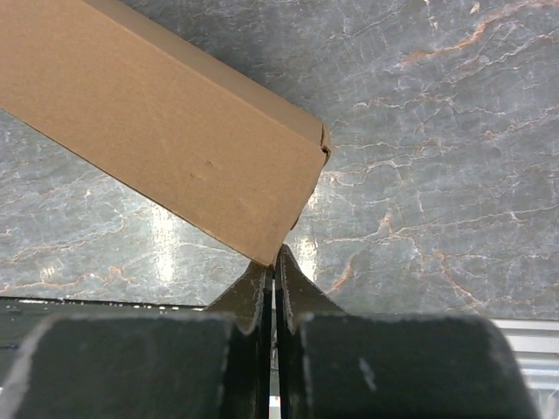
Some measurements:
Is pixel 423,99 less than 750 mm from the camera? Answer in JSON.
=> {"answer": true}
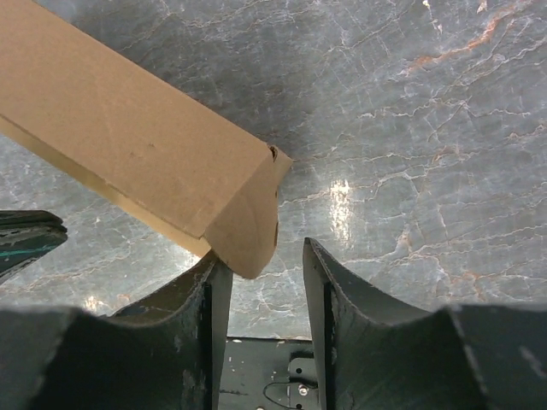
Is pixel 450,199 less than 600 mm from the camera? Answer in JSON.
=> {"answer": true}
